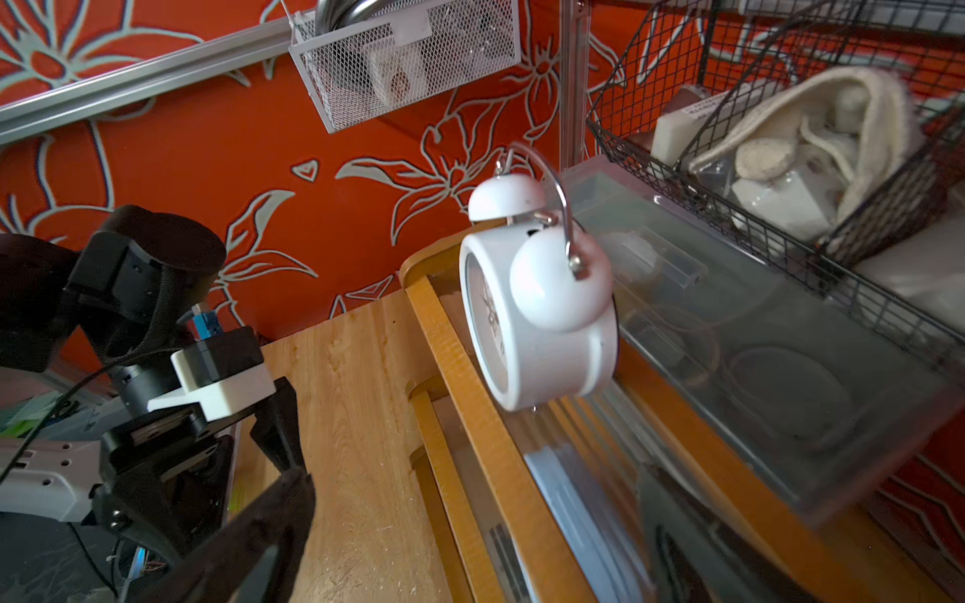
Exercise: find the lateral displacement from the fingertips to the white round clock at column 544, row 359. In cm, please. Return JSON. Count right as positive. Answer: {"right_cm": 2.7}
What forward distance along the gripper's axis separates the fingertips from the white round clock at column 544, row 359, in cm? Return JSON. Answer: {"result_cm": 4.4}
